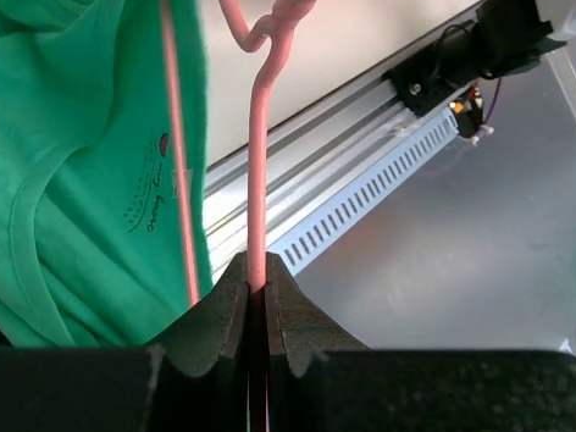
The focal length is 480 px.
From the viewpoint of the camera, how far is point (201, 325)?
0.086 meters

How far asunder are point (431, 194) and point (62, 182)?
1.415 feet

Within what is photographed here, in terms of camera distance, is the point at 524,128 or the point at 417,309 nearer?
the point at 417,309

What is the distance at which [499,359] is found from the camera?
0.113 ft

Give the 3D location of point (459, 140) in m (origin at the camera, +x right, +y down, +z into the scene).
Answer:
(0.222, -0.098, 0.630)

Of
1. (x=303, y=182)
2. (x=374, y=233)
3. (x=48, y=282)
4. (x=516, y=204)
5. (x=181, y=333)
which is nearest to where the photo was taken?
(x=181, y=333)

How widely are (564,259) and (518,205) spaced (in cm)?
12.5

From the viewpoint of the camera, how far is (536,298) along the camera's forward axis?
26.58 inches

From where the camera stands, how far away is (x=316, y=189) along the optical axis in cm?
49.2

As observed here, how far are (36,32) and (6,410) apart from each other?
1.137ft

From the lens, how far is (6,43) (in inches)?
11.82

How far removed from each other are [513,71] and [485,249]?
0.222 m

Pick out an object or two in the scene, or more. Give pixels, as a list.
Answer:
- pink hanger (260, 134)

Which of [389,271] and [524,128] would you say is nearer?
[389,271]

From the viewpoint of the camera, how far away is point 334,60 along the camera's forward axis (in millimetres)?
531

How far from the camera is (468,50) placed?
56.1 centimetres

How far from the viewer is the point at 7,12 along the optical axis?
0.998 ft

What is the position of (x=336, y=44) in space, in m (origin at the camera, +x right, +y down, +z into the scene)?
(0.054, -0.193, 0.536)
